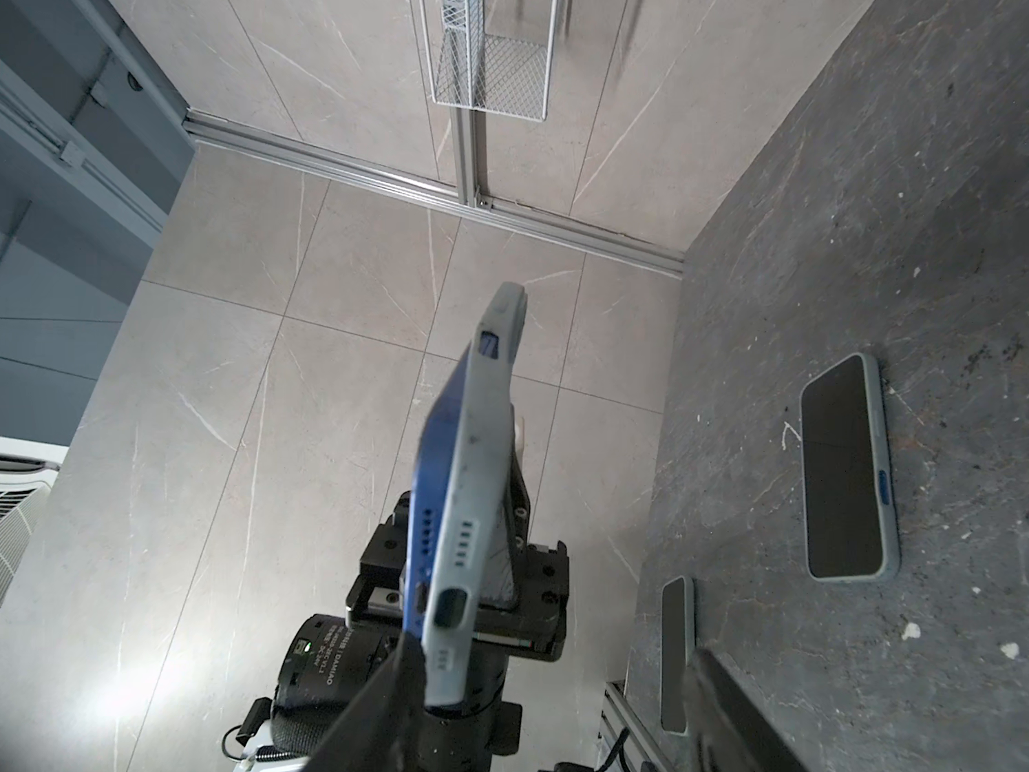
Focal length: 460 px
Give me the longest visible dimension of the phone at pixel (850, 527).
About 148 millimetres
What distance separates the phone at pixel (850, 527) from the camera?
About 312 millimetres
